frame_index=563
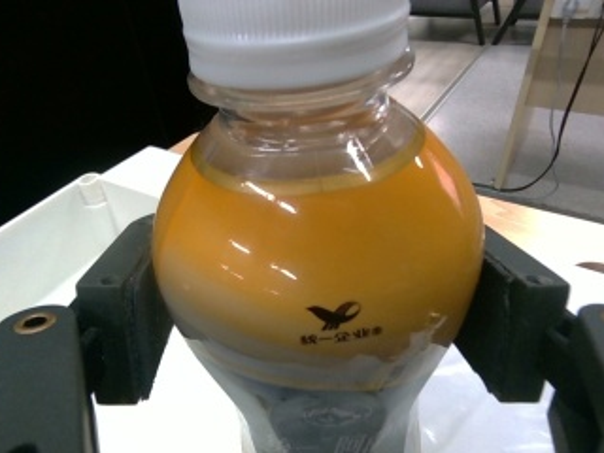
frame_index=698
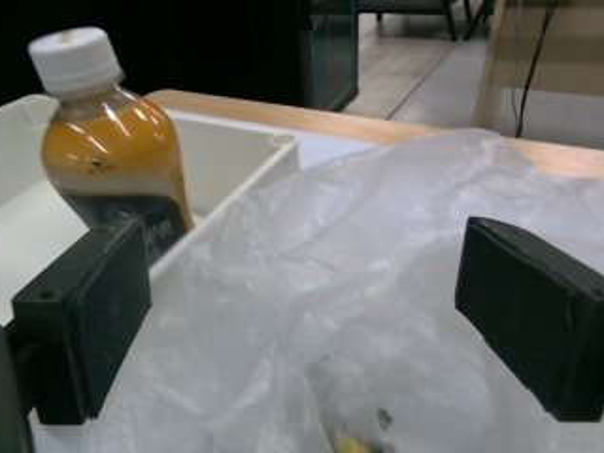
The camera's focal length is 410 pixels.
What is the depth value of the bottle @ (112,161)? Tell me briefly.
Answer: Roughly 16.2cm.
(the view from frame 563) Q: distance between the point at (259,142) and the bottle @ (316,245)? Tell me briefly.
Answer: Straight line: 1.9cm.
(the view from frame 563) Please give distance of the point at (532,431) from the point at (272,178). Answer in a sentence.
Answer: I'd say 26.6cm.
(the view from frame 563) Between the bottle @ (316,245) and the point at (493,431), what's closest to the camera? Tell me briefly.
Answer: Should be the bottle @ (316,245).
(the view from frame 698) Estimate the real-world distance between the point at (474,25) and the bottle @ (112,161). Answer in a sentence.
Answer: They're about 332.4cm apart.
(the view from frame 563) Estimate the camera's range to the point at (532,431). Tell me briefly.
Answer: Roughly 24.9cm from the viewpoint.
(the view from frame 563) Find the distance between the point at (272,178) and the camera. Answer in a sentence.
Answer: Its depth is about 6.5cm.
